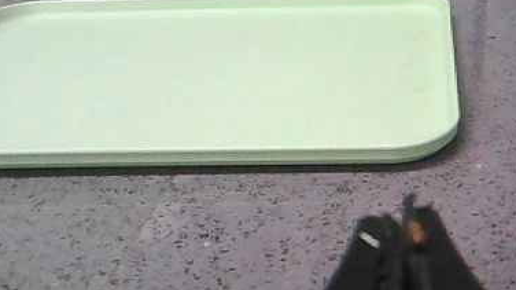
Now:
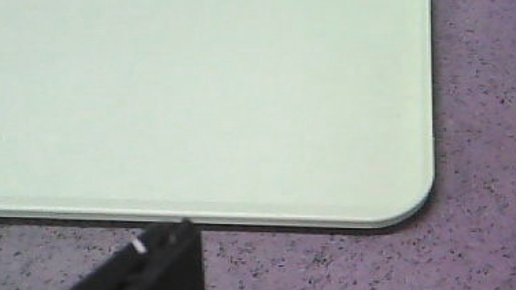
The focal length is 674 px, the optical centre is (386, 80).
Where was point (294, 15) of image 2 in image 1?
[319, 34]
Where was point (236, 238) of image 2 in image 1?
[256, 178]
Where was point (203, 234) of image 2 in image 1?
[222, 176]
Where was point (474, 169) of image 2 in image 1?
[502, 123]
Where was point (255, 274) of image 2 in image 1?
[275, 202]
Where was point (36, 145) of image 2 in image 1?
[60, 122]
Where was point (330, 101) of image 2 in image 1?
[353, 84]
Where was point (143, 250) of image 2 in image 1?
on the gripper
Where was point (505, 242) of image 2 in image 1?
out of view
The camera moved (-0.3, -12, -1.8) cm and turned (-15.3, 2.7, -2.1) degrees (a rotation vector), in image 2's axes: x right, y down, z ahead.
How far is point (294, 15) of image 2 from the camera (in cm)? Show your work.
In image 1: (319, 34)
Lens distortion: small
With the camera's turn undone = (319, 34) rotated by (15.3, -2.7, 2.1) degrees = (287, -159)
Disparity in y = -159 - 15 = -174 px
Pixels from centre = -159 - 80 = -239 px
Depth = (focal length * move down - pixels from centre * move ahead) / disparity = (674 * (-12) - (-239) * (-1.8)) / (-174) = (-8088 - 430.2) / (-174) = -8518.2 / (-174) = 49.0 cm
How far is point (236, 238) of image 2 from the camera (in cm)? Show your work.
In image 1: (256, 178)
Lens distortion: small
With the camera's turn undone = (256, 178) rotated by (15.3, -2.7, 2.1) degrees = (223, -8)
Disparity in y = -8 - 238 = -246 px
Pixels from centre = -8 - 80 = -88 px
Depth = (focal length * move down - pixels from centre * move ahead) / disparity = (674 * (-12) - (-88) * (-1.8)) / (-246) = (-8088 - 158.4) / (-246) = -8246.4 / (-246) = 33.5 cm
